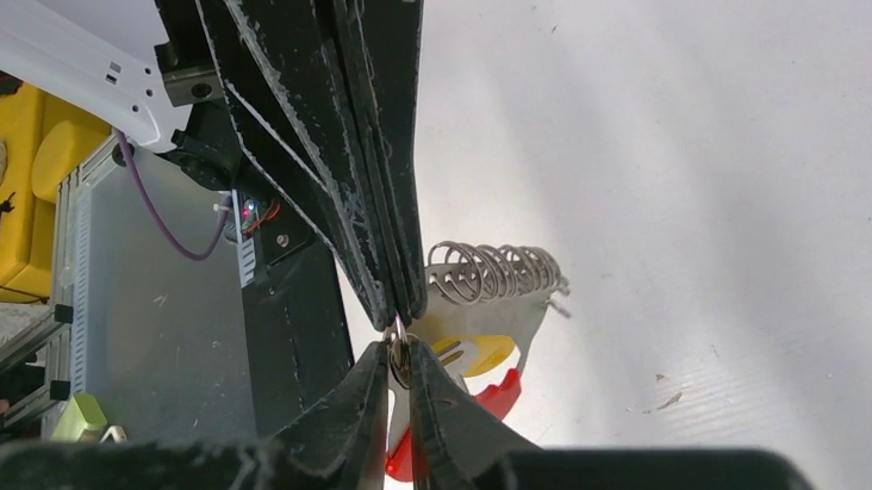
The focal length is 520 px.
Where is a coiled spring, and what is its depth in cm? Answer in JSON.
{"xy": [481, 273], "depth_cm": 17.7}
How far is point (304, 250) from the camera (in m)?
0.542
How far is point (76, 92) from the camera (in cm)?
41.7
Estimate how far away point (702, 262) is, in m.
0.336
